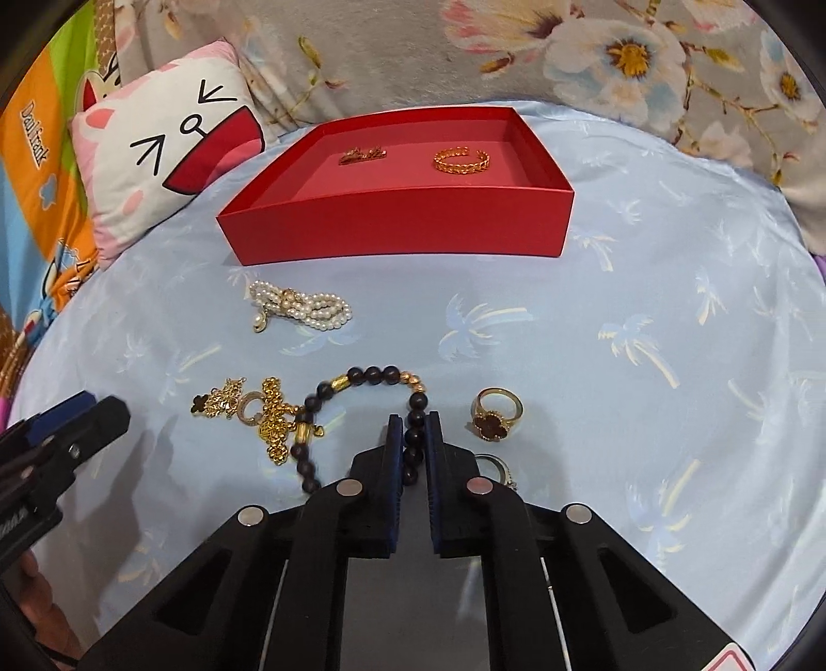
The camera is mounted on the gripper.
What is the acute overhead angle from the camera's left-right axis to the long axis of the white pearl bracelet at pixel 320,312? Around 8°
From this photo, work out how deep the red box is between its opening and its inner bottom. Around 2 inches
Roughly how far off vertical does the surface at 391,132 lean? Around 3°
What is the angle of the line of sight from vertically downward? Around 40°
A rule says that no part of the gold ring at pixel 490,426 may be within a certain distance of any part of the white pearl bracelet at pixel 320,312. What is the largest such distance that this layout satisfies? Around 3 inches
